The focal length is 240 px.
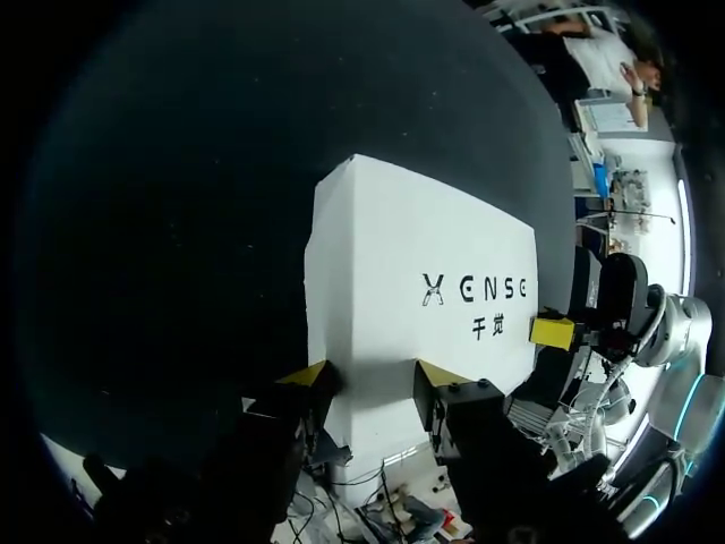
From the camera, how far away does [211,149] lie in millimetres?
90

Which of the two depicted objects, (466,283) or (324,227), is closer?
(324,227)

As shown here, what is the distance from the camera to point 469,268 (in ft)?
0.47

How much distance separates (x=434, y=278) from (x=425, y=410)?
68 millimetres

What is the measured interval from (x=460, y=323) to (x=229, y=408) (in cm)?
15.3

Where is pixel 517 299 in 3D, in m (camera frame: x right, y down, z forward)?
(0.129, 0.017, 0.186)

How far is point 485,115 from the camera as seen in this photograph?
0.667ft

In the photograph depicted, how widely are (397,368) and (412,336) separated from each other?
19 millimetres

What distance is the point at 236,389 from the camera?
112 millimetres

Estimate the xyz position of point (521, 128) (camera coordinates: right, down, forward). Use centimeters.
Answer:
(22.5, -23.0, 25.5)

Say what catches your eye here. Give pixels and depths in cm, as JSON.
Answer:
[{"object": "white box", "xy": [421, 255], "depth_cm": 12.0}]

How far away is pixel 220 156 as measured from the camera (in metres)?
0.09

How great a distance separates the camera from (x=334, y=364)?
0.11m

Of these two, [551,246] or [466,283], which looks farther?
[551,246]

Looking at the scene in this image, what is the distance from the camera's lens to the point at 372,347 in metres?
0.11

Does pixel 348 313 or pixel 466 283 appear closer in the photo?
pixel 348 313

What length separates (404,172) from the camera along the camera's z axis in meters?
0.11

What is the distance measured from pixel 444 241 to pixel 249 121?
131 millimetres
